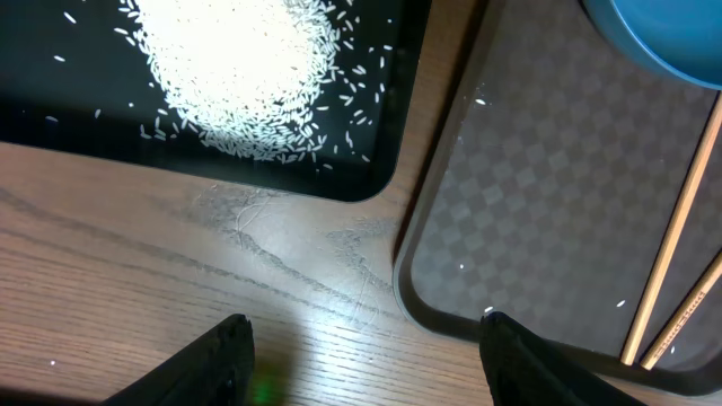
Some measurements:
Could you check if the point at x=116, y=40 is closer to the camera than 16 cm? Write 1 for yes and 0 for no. 0
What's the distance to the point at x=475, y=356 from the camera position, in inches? Looks like 11.3 in.
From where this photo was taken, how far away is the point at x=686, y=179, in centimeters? Around 25.9 cm.
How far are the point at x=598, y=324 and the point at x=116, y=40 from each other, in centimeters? Somewhere around 38.4 cm.
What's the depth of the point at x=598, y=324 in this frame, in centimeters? I'd estimate 28.1 cm.
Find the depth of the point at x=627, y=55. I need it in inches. About 9.3 in.
